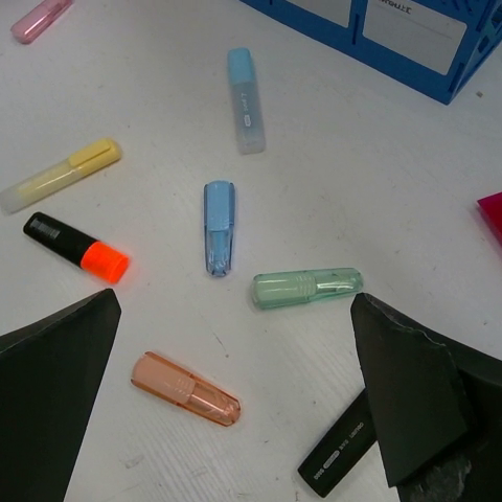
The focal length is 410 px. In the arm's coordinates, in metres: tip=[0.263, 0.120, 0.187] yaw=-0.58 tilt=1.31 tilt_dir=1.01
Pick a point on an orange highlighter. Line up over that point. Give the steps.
Orange highlighter: at (185, 389)
Spot straight below the gripper: (262, 373)
Gap right in the picture ≈ -0.055 m
Gap up in the picture ≈ -0.013 m
Picture right, in the arm's axes = (cos(yaw), sin(yaw)) = (cos(-0.58), sin(-0.58)) = (0.836, -0.548)
Picture up, in the arm's axes = (-sin(yaw), cos(yaw)) = (0.548, 0.836)
Move = gap right · picture right + gap up · picture up = -0.055 · (0.836, -0.548) + (-0.013) · (0.548, 0.836) = (-0.053, 0.019) m
New position = tip + move = (0.263, 0.120) + (-0.053, 0.019) = (0.210, 0.139) m
Distance to move = √((-0.053)² + 0.019²) = 0.056 m
Already lined up (within 0.02 m)? 0.056 ≥ 0.02, so no
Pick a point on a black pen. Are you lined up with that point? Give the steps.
Black pen: at (340, 455)
Spot straight below the gripper: (262, 373)
Gap right in the picture ≈ 0.052 m
Gap up in the picture ≈ -0.056 m
Picture right, in the arm's axes = (cos(yaw), sin(yaw)) = (cos(-0.58), sin(-0.58)) = (0.836, -0.548)
Picture up, in the arm's axes = (-sin(yaw), cos(yaw)) = (0.548, 0.836)
Move = gap right · picture right + gap up · picture up = 0.052 · (0.836, -0.548) + (-0.056) · (0.548, 0.836) = (0.013, -0.075) m
New position = tip + move = (0.263, 0.120) + (0.013, -0.075) = (0.276, 0.045) m
Distance to move = √(0.013² + (-0.075)²) = 0.076 m
Lined up (within 0.02 m)? 0.076 ≥ 0.02, so no
